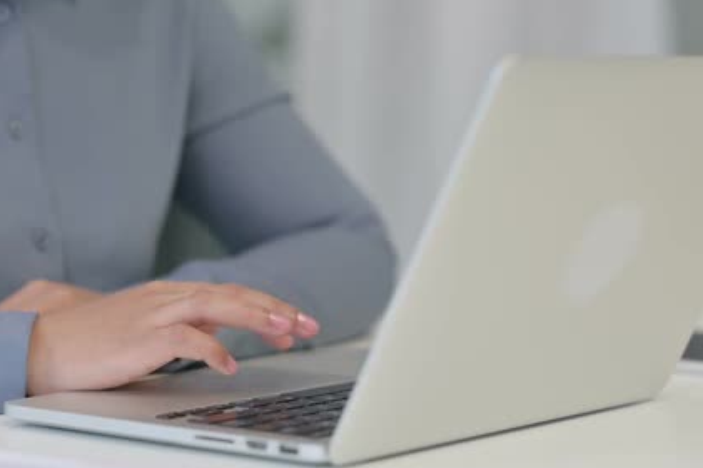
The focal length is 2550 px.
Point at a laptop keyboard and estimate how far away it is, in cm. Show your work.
Location: (276, 413)
Edges: (159, 418), (344, 406)
Span in the image = sqrt((344 - 159)^2 + (418 - 406)^2) = 185 px
Physical span ≈ 10.2 cm
Distance from the camera = focal length * physical span / span in the image = 2550 * 10.2 / 185 = 140.6 cm
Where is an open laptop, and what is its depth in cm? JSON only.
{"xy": [515, 273], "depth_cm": 132.9}
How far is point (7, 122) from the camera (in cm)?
183.9
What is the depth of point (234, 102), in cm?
204.9
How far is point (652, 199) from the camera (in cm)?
141.0
